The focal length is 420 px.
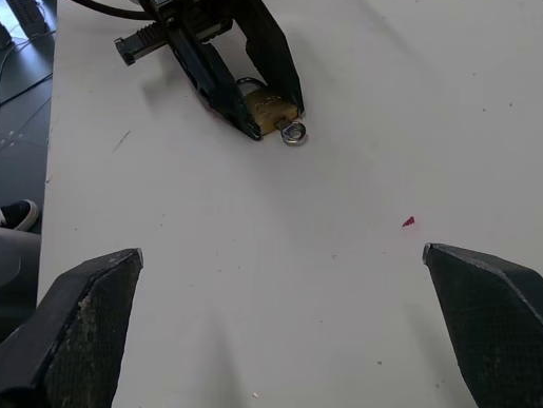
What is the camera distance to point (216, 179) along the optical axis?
206mm

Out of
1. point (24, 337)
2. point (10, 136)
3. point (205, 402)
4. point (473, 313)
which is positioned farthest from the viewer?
point (10, 136)

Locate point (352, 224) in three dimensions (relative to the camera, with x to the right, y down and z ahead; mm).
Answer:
(35, 9, 185)

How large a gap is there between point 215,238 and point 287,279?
38 mm

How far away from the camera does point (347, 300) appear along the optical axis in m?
0.16

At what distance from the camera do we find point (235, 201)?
197 millimetres

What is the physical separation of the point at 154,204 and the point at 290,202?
0.07 metres

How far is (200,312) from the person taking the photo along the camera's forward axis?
0.17 m

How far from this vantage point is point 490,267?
0.08 m

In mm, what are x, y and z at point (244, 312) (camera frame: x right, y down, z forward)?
(-11, 44, 165)

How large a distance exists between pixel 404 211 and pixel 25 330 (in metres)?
0.16

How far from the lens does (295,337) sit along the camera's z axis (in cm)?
15.8

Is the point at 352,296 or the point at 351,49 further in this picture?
the point at 351,49

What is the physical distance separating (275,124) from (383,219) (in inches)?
3.04

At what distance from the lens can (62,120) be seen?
24.4cm

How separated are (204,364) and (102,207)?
0.10 meters

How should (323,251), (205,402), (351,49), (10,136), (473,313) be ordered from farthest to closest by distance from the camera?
(10,136) > (351,49) > (323,251) > (205,402) > (473,313)

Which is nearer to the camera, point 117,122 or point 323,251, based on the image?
point 323,251

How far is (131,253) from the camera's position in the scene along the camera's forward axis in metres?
0.09

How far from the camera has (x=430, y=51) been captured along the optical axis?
25.2 cm

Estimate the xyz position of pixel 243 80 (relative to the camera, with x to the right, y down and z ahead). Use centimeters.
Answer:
(-1.7, -7.3, 24.8)

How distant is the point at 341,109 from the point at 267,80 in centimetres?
4.5

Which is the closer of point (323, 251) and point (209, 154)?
point (323, 251)
